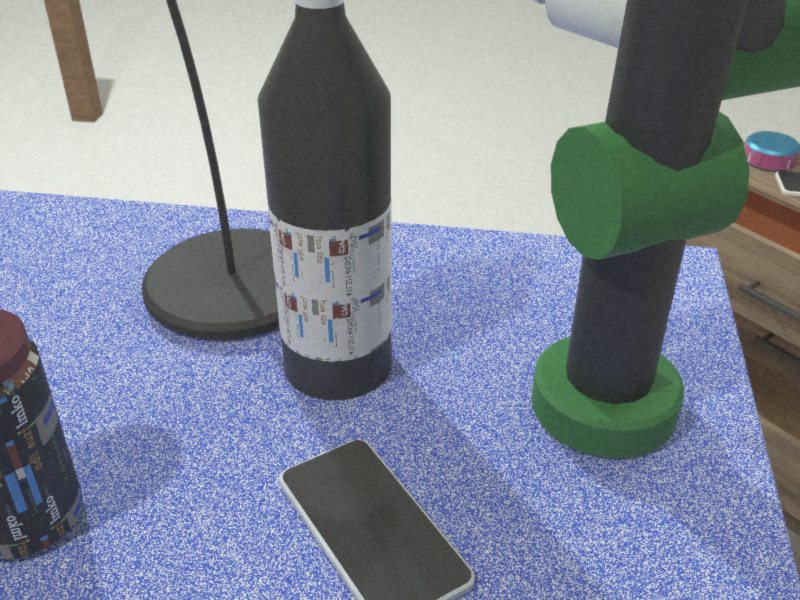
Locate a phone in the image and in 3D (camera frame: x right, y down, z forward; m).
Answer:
(374, 527), at (-0.017, 0.149, 0.579)

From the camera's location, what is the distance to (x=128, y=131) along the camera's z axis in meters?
3.211

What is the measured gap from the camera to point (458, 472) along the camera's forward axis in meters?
0.629

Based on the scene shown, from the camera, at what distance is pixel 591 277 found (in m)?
0.593

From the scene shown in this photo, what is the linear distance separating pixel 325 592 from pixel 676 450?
0.906ft

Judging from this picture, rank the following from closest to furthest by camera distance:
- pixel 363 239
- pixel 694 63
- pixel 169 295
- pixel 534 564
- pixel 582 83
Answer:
pixel 694 63, pixel 534 564, pixel 363 239, pixel 169 295, pixel 582 83

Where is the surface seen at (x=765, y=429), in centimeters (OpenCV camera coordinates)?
(57.4, 20.3, 139.1)

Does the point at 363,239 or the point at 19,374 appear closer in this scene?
the point at 19,374

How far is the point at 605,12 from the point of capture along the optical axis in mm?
658

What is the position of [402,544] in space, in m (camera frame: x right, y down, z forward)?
(0.002, 0.157, 0.568)

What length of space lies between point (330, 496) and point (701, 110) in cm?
33.9

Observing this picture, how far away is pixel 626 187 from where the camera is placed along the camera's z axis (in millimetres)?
514

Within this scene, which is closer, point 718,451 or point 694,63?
point 694,63

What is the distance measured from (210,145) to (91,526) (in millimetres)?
312

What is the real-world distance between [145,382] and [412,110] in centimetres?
278.4

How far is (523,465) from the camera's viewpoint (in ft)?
2.083

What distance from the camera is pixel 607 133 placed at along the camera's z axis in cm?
52.8

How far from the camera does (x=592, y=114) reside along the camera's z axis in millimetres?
3341
